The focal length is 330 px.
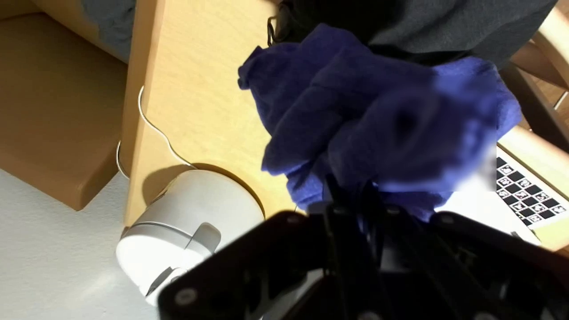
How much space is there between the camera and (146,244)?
629 mm

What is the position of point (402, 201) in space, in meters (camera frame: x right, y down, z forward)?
(0.053, 0.018, 0.150)

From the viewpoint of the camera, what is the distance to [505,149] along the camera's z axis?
1.836 ft

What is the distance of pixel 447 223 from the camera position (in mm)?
117

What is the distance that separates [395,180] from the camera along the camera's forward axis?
0.488 ft

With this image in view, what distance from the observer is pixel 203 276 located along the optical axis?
0.299 ft

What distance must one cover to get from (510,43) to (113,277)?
1.141m

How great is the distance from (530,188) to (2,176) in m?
1.392

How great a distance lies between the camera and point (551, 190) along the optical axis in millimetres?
555

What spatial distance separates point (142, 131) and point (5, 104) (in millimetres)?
487

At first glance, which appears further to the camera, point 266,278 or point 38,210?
point 38,210

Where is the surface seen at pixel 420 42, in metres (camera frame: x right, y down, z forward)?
(0.139, -0.123, 0.340)

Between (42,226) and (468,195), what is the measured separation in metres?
1.169

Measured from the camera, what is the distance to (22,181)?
0.968 meters

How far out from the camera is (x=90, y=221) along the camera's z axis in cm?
105.9

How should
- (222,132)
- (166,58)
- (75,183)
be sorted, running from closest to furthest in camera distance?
(166,58)
(222,132)
(75,183)

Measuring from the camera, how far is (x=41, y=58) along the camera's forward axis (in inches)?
40.80

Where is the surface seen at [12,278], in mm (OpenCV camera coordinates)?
(-774, 332, 920)

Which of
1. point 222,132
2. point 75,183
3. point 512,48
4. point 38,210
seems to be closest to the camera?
point 512,48

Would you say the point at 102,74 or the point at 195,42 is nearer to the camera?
the point at 195,42

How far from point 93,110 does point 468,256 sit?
1133 mm

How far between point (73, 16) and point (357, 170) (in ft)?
4.112

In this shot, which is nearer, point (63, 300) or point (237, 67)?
point (237, 67)
